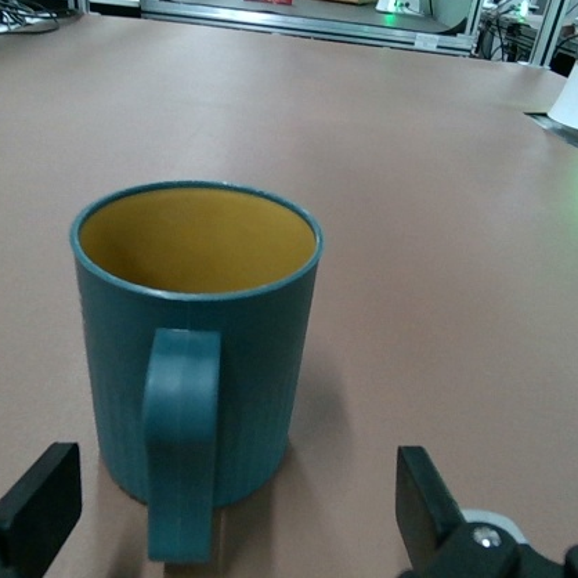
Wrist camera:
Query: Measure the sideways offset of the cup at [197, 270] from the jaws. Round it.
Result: left: 2 centimeters
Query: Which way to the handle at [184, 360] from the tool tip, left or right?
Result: left
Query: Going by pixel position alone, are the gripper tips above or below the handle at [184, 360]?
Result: below
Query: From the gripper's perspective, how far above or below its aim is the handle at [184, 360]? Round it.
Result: up: 4 centimeters
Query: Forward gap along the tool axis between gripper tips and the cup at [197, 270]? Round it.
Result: roughly 6 centimeters
